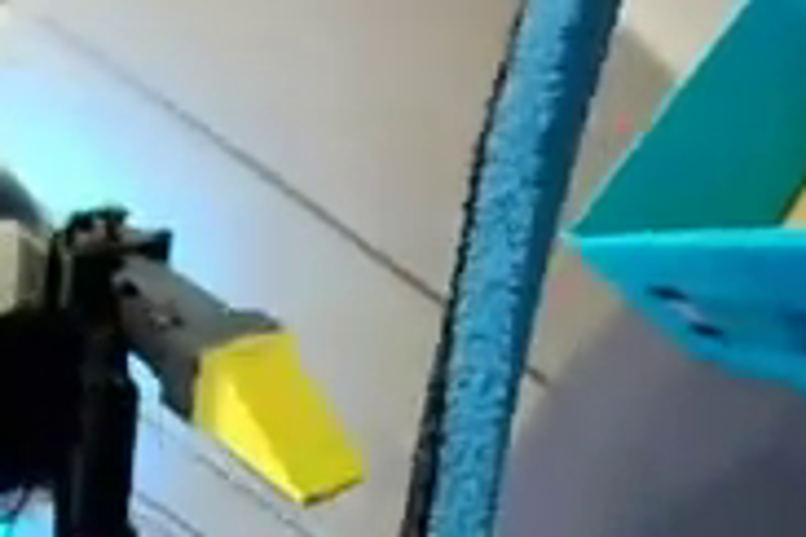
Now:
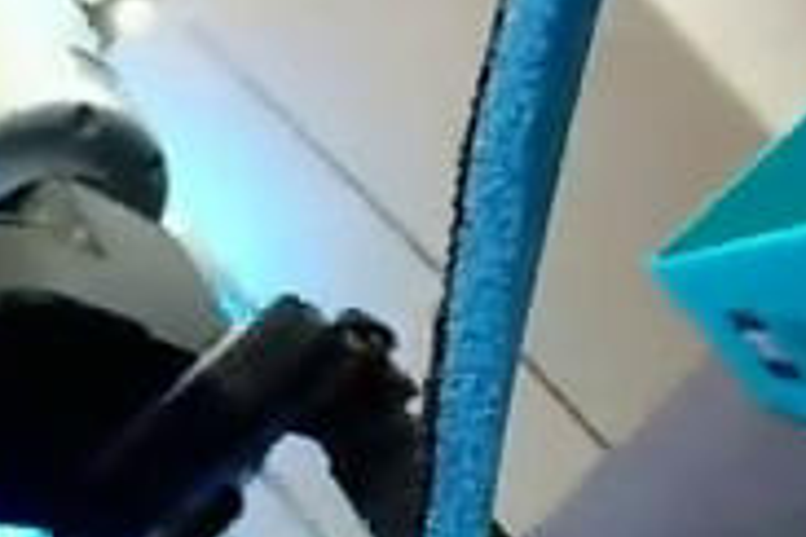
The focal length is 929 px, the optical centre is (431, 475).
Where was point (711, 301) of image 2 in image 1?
[634, 276]
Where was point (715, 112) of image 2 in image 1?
hidden
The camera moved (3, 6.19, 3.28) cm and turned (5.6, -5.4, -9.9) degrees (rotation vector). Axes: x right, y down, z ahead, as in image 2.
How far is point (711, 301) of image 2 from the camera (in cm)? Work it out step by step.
Same point in image 1: (634, 276)
Lens distortion: too large to triangulate
Depth: about 55.8 cm
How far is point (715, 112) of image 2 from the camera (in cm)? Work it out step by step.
Same point in image 1: hidden, so can't triangulate
Depth: about 149.9 cm
